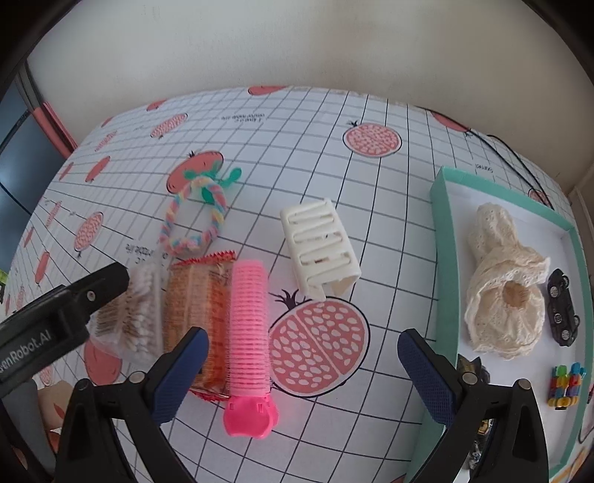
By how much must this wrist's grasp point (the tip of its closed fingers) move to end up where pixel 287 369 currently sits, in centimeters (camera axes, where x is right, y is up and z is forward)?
(-1.0, -3.1, 0.4)

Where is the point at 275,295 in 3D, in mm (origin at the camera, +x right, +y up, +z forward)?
(-18, -23, 154)

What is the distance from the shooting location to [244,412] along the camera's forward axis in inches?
3.94

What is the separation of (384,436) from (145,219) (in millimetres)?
284

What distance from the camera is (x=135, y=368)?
5.35 inches

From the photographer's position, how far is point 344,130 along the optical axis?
225mm

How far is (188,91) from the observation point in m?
0.386

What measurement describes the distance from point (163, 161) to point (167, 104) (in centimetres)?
24.2

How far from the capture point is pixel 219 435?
4.53 inches

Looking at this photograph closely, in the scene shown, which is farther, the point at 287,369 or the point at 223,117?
the point at 223,117

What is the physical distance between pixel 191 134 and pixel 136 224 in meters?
0.152

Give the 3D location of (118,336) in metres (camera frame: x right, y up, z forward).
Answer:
(-0.123, -0.050, 0.111)

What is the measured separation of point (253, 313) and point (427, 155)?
0.234 meters

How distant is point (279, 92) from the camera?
280mm

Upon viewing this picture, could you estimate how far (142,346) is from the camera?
0.113 meters

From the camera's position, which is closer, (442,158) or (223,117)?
(442,158)

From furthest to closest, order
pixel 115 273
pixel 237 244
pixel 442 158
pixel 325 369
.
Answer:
pixel 442 158 → pixel 237 244 → pixel 325 369 → pixel 115 273

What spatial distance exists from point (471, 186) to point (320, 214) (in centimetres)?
15.6

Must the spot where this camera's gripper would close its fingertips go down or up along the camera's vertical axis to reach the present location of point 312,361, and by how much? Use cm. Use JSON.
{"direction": "down", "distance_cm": 2.6}

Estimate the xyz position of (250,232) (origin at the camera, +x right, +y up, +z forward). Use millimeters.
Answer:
(-40, 23, 177)

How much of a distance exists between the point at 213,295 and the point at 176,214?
110 mm

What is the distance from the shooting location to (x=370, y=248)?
0.535 ft

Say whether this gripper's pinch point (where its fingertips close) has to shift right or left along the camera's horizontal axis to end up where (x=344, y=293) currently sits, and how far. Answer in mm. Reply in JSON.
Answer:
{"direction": "right", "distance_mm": 28}

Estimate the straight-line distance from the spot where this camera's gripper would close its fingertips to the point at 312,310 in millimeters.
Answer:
20

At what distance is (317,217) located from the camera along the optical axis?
12.2 cm

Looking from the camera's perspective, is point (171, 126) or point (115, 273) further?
point (171, 126)

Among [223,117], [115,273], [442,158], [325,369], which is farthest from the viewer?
[223,117]
